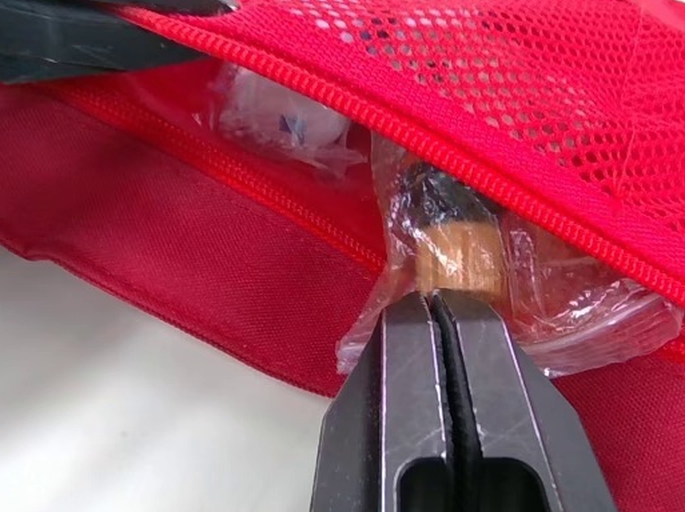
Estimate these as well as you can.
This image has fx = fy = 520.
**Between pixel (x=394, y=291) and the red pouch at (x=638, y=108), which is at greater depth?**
The red pouch at (x=638, y=108)

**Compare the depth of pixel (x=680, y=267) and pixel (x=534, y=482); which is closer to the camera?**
Pixel (x=534, y=482)

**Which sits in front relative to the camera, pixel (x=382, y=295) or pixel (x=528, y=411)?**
Pixel (x=528, y=411)

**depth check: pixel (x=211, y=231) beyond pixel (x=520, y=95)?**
Yes

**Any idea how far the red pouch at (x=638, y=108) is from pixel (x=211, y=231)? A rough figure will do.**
11 cm

